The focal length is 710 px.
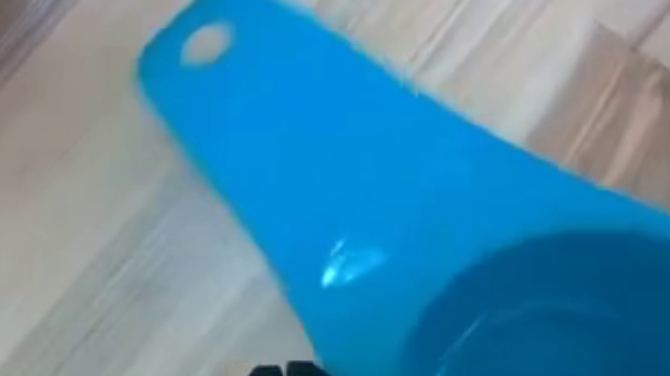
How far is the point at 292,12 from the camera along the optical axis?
0.507ft

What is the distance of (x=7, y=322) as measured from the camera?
0.140m

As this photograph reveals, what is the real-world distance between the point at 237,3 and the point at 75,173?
50 millimetres

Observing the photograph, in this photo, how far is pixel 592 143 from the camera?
0.146 m

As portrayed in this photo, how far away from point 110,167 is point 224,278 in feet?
0.114

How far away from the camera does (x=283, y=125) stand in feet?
0.481

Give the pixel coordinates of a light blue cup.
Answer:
(603, 374)

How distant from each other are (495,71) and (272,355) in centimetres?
7.1

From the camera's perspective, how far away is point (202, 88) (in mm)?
151

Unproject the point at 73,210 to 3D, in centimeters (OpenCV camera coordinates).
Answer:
(-5.6, 0.5, 14.6)

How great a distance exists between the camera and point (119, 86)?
152 millimetres

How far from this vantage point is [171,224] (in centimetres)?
14.5

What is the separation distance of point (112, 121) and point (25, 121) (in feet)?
0.067

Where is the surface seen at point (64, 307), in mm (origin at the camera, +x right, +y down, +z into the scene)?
(-57, 25, 141)

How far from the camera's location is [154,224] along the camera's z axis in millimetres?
145
